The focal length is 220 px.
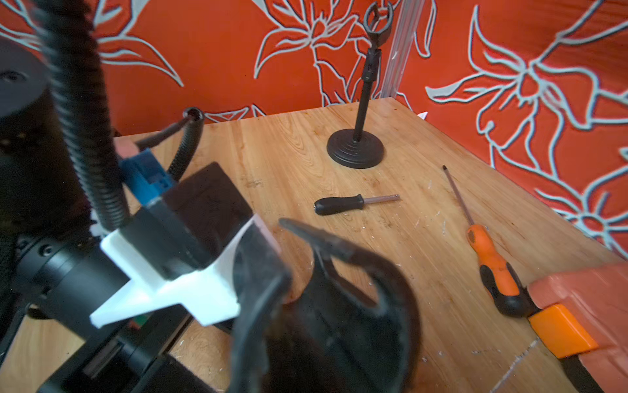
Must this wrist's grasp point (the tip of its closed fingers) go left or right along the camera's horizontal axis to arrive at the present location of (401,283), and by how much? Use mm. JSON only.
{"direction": "right", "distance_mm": 22}

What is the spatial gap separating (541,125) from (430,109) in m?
0.233

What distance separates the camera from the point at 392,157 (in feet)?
1.467

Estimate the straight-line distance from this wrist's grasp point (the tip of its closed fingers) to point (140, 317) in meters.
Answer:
0.078

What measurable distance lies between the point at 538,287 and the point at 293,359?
29.5 cm

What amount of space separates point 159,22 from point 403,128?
0.548 m

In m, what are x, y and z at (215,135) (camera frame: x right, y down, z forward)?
(-0.201, -0.116, 0.482)

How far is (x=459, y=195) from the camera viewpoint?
372 mm

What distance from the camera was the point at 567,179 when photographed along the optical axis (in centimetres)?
36.1

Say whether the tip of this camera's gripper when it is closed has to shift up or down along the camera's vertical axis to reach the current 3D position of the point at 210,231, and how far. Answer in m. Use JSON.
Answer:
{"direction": "up", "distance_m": 0.039}

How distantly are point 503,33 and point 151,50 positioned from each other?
0.673 metres

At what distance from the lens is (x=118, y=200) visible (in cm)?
7.1

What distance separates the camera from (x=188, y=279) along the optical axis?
6.8 cm

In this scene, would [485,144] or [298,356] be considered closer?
[298,356]

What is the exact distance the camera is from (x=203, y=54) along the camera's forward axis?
0.473 meters

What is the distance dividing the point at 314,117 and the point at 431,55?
0.323m

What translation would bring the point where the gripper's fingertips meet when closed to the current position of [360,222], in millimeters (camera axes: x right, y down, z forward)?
(79, -7, 235)

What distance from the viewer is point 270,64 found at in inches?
20.89

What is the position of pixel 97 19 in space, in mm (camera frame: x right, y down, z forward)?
(-371, -284, 388)

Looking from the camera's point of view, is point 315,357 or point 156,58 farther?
point 156,58

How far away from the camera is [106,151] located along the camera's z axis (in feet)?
0.219

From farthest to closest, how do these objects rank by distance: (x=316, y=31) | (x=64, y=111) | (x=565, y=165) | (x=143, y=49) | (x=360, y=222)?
(x=316, y=31)
(x=143, y=49)
(x=565, y=165)
(x=360, y=222)
(x=64, y=111)

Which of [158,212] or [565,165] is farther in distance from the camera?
[565,165]

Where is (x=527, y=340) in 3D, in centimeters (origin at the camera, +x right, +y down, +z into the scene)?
(23.2, 14.5, 23.1)

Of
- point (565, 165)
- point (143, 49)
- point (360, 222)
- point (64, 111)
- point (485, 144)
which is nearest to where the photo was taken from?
point (64, 111)

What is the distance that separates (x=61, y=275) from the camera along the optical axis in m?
0.105

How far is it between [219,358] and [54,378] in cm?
15.7
